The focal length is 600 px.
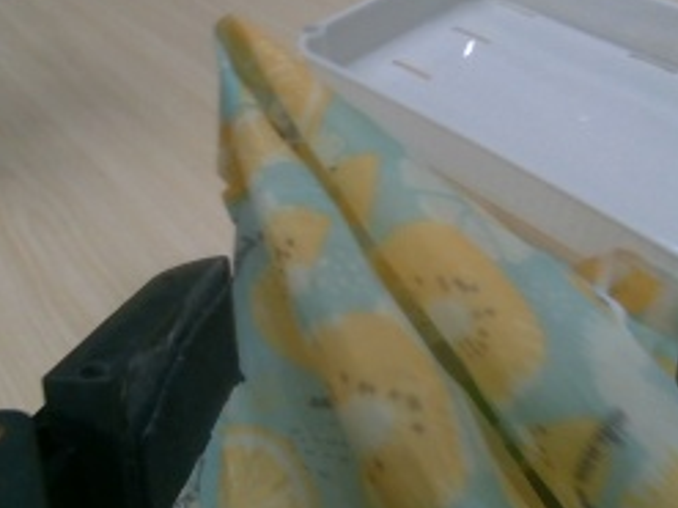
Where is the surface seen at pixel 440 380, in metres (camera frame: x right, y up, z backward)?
(0.022, -0.027, -0.125)

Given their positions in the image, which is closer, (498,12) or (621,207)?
(621,207)

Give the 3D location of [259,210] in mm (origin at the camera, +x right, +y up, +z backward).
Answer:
(-19, 11, -148)

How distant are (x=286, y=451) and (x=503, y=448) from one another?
6.6 centimetres

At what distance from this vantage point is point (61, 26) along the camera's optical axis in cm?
48.9

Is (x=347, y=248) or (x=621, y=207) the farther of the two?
(x=621, y=207)

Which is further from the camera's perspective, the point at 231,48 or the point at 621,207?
the point at 621,207

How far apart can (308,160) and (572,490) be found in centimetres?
9.8

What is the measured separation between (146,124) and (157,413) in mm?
350

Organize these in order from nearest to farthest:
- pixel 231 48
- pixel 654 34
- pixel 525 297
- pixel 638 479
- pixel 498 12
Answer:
pixel 638 479, pixel 525 297, pixel 231 48, pixel 654 34, pixel 498 12

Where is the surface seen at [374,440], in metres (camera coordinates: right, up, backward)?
(0.007, -0.037, -0.119)

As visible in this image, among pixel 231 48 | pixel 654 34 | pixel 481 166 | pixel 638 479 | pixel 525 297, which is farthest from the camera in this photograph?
pixel 654 34

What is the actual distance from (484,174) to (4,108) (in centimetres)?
32.3

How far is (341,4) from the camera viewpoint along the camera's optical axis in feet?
1.576

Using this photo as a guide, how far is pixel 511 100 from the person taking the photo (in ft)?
1.231

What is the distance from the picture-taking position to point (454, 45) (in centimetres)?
42.2

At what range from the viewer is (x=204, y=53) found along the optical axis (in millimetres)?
444

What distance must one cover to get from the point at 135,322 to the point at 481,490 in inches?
2.84

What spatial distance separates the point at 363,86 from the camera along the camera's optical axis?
0.336 metres

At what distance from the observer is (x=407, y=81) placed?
0.397 m

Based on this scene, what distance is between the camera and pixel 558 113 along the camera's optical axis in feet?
1.187

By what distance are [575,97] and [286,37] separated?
0.216 meters

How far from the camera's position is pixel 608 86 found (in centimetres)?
37.6
